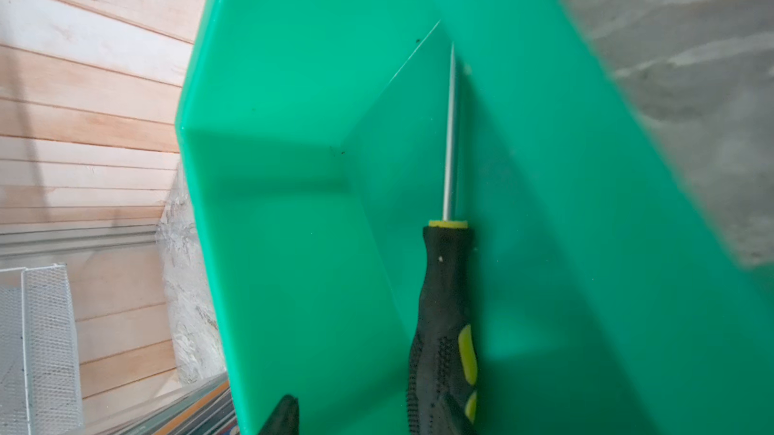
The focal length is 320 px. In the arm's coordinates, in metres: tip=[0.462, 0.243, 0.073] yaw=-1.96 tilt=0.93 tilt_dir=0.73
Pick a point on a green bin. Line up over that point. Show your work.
Green bin: at (620, 434)
Spot straight below the gripper: (422, 377)
Gap right in the image ≈ 0.050 m
Gap up in the image ≈ -0.004 m
Image right, in the arm's axes = (cos(yaw), sin(yaw)) = (cos(-1.96), sin(-1.96)) = (-0.379, -0.925)
Image up, in the arm's axes = (-sin(yaw), cos(yaw)) = (0.925, -0.379)
Move = gap right × image right + gap up × image up = 0.050 × (-0.379, -0.925) + (-0.004) × (0.925, -0.379) = (-0.023, -0.045) m
Target = tip + move = (0.462, 0.243) + (-0.023, -0.045) = (0.439, 0.198) m
Length of the move = √((-0.023)² + (-0.045)²) = 0.051 m
Lined up already (within 0.02 m)? 0.051 ≥ 0.02, so no
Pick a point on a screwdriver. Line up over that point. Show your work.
Screwdriver: at (442, 353)
Spot straight below the gripper: (422, 377)
Gap right in the image ≈ 0.006 m
Gap up in the image ≈ 0.009 m
Image right, in the arm's axes = (cos(yaw), sin(yaw)) = (cos(-1.96), sin(-1.96)) = (-0.379, -0.925)
Image up, in the arm's axes = (-sin(yaw), cos(yaw)) = (0.925, -0.379)
Move = gap right × image right + gap up × image up = 0.006 × (-0.379, -0.925) + 0.009 × (0.925, -0.379) = (0.006, -0.009) m
Target = tip + move = (0.462, 0.243) + (0.006, -0.009) = (0.468, 0.234) m
Length of the move = √(0.006² + (-0.009)²) = 0.011 m
Lined up already (within 0.02 m)? 0.011 < 0.02, so yes
